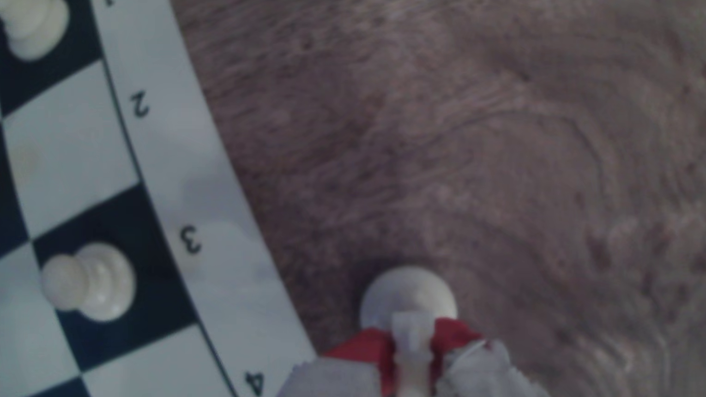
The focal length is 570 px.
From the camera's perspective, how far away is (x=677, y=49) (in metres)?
0.153

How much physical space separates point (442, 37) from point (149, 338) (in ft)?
0.353

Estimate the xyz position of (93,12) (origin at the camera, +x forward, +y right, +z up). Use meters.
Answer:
(0.137, -0.075, 0.054)

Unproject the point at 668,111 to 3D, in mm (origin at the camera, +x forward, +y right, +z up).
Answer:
(149, 96, 28)

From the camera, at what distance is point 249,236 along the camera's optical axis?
13.3 cm

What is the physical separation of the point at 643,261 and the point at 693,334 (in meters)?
0.032

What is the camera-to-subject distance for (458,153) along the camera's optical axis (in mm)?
141

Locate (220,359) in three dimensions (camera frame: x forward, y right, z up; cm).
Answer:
(12.8, -3.2, -3.8)

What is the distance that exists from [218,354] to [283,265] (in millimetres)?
27

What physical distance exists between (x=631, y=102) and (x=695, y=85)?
0.103 feet

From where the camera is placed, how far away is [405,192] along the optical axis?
13.8 cm

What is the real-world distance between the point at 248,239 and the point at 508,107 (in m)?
0.074

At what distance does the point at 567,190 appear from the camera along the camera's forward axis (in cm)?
14.2

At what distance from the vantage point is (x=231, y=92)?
5.43 inches

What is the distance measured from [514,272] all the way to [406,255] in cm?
2.8

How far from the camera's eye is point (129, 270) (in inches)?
4.98

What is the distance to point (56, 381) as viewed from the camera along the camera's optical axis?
12.2 cm

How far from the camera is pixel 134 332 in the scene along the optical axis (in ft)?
0.416
